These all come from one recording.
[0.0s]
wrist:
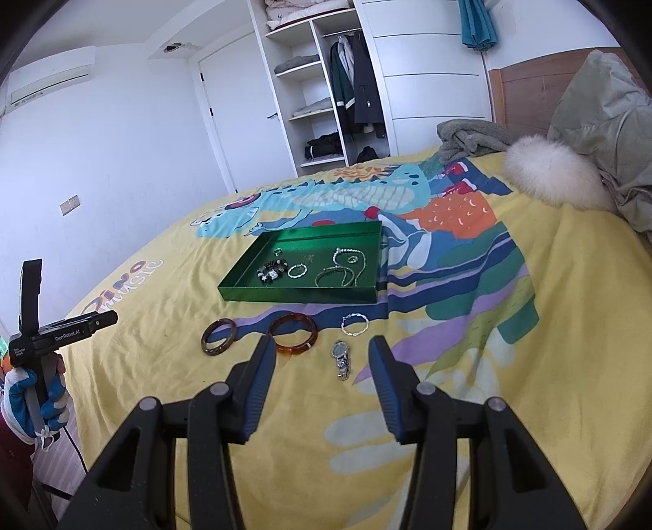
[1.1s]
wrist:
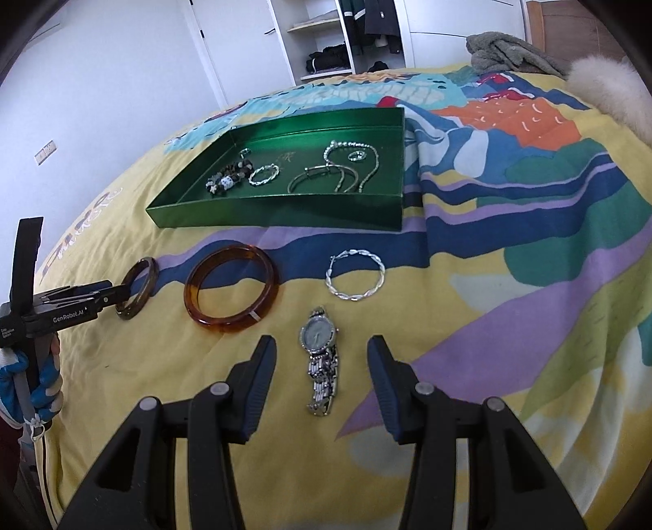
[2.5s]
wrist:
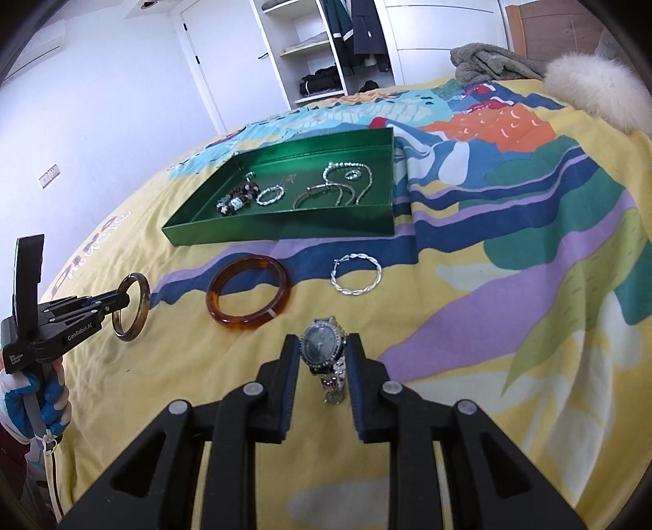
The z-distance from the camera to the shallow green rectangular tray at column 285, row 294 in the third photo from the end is 418mm.
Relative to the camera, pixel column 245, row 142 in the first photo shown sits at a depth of 2257mm.
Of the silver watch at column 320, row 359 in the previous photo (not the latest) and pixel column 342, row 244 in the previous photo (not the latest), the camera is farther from pixel column 342, row 244 in the previous photo (not the latest).
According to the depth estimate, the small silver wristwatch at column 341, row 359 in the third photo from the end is 309mm from the camera.
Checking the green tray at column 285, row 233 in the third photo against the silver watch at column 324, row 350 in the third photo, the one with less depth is the silver watch.
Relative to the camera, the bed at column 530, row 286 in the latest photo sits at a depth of 133mm.
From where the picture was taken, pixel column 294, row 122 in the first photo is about 1669mm away.
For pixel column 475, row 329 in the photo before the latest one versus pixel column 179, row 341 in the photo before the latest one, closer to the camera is pixel column 475, row 329 in the photo before the latest one.
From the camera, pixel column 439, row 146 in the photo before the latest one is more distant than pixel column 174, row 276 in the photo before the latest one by 34mm.
